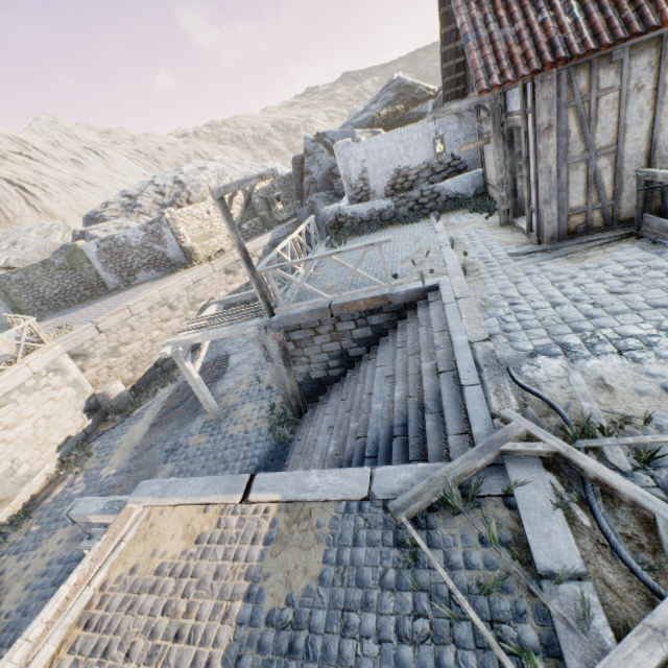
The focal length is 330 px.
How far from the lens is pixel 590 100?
5371 mm

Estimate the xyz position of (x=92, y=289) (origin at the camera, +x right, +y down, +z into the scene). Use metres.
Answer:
(-15.03, -2.76, 20.78)

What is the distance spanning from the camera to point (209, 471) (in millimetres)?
8961

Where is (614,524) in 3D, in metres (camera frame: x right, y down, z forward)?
(1.97, 1.34, 2.35)

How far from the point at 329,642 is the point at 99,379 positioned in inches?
592

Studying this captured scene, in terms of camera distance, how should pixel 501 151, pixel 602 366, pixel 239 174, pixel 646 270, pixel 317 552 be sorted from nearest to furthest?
pixel 317 552 → pixel 602 366 → pixel 646 270 → pixel 501 151 → pixel 239 174

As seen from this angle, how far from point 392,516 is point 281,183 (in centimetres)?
2605

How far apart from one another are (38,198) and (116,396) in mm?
48237

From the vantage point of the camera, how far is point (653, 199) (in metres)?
5.91

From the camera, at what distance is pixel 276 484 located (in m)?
3.60

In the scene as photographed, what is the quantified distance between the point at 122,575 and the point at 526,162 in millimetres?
8823

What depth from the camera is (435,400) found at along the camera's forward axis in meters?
4.44

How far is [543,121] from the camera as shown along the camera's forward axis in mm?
5617

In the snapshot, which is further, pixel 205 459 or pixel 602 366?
pixel 205 459

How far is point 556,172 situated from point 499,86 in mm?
1809

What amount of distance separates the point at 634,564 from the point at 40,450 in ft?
49.1

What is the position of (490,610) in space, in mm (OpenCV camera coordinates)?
(1018, 1802, 2180)

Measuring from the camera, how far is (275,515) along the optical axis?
3.30 m

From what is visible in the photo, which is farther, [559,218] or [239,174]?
[239,174]

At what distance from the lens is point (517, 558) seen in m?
2.35

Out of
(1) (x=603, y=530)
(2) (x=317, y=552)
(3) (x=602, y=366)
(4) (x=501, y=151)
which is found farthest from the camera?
(4) (x=501, y=151)

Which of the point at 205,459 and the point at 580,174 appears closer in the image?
the point at 580,174

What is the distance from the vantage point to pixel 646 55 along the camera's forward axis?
5.02m
